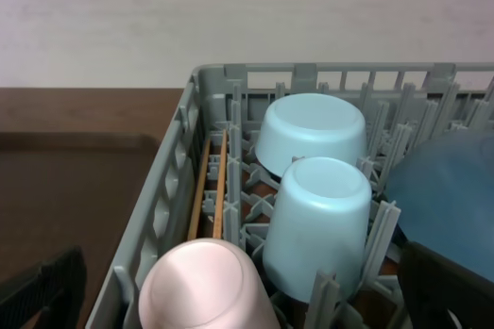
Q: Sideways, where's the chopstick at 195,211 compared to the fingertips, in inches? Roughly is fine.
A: 2 inches to the left.
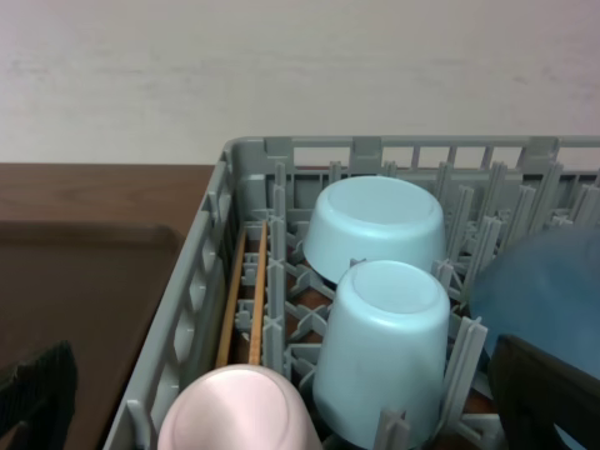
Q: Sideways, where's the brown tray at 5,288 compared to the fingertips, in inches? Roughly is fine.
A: 10 inches to the left.
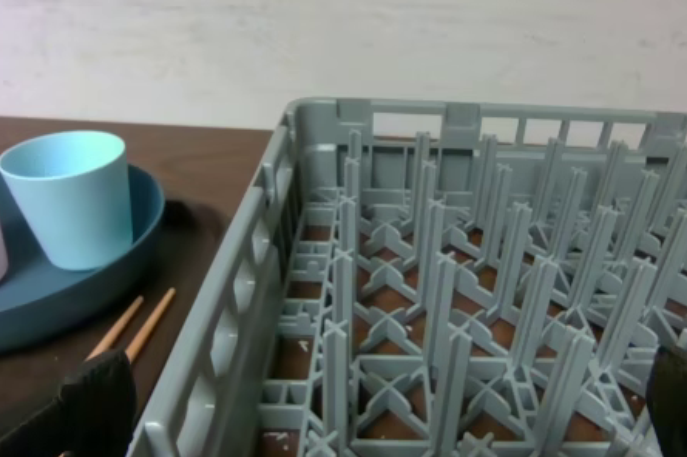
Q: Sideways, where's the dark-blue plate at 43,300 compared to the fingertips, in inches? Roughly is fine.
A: 8 inches to the left.
